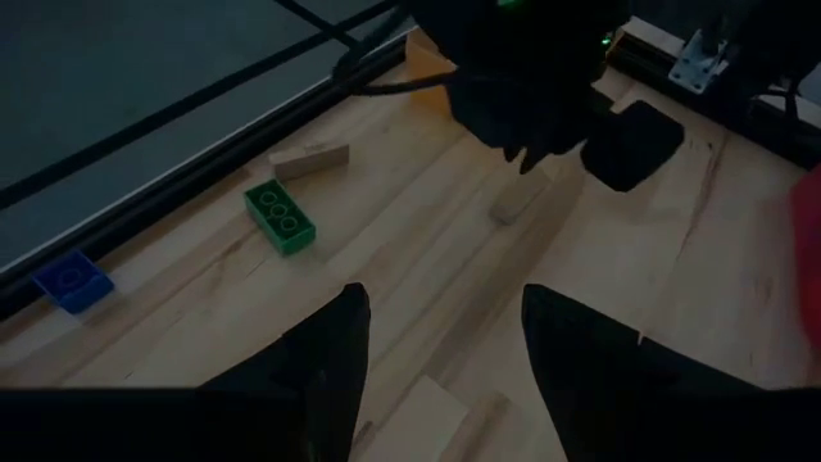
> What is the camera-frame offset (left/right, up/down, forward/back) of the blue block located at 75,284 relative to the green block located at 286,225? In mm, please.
left: 130mm, down: 43mm, back: 62mm
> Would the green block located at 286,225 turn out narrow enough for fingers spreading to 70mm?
yep
